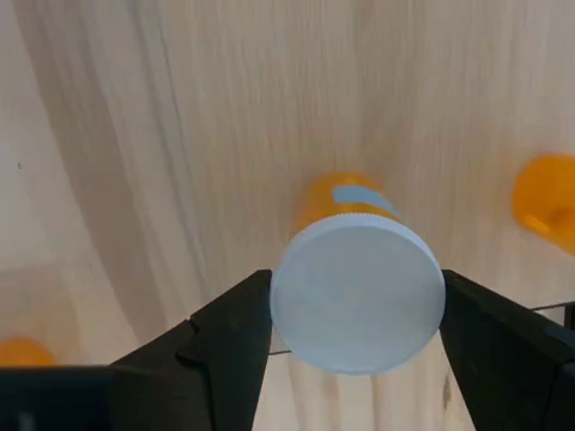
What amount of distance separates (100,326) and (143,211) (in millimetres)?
73

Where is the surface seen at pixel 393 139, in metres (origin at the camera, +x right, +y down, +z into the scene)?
(0.045, -0.033, 0.162)

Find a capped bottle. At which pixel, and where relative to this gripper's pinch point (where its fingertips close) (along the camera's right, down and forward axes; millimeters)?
[357,287], offset (-3, -2, -14)

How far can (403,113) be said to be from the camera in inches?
6.27

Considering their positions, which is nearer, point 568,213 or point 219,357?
point 219,357

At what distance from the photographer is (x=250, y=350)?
82 millimetres

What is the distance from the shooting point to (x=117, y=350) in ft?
0.76

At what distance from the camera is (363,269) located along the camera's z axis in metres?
0.09

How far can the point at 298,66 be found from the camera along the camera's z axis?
0.15m

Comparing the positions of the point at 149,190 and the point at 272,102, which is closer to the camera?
the point at 272,102

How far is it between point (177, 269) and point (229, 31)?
0.13 m

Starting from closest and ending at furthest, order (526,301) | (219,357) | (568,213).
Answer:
(219,357) → (568,213) → (526,301)

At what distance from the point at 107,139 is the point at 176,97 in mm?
64

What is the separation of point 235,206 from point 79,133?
0.09 metres

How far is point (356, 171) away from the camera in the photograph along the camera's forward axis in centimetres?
16.5

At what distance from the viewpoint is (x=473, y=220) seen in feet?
0.57

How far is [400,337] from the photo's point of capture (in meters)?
0.10

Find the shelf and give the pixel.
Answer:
[181,143]

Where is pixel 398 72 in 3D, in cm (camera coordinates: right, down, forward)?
(4.5, -5.9, 15.5)
